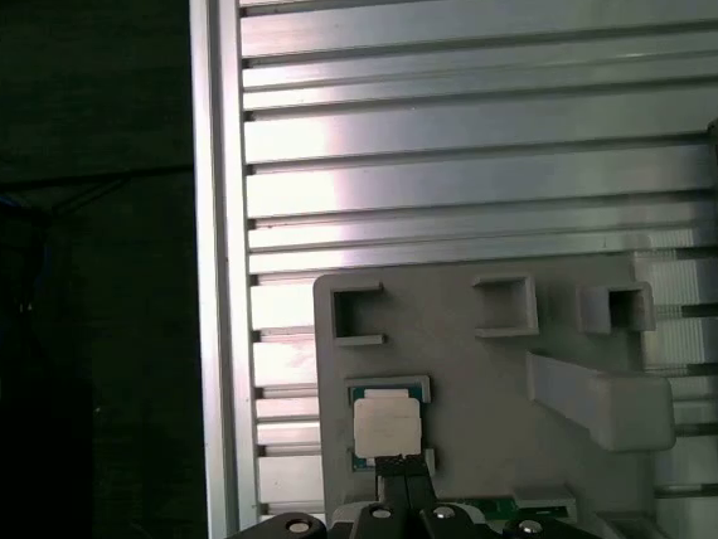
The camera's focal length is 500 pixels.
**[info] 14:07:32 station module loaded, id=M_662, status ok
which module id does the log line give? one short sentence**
the module id is M_662.

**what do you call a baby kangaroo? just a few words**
a joey

**Could you estimate how far the grey holder at pixel (500,378) is from the camera?**
330 mm

**Is the point at (6,300) nearer the camera than the point at (588,187), or is it the reverse?**
the point at (588,187)

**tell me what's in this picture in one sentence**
a robot gripper is over a grey plastic fixture holding a pale square part with teal edges, all on a slatted metal table.

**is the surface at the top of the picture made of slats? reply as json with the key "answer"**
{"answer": "yes"}

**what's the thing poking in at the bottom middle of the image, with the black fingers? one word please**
gripper

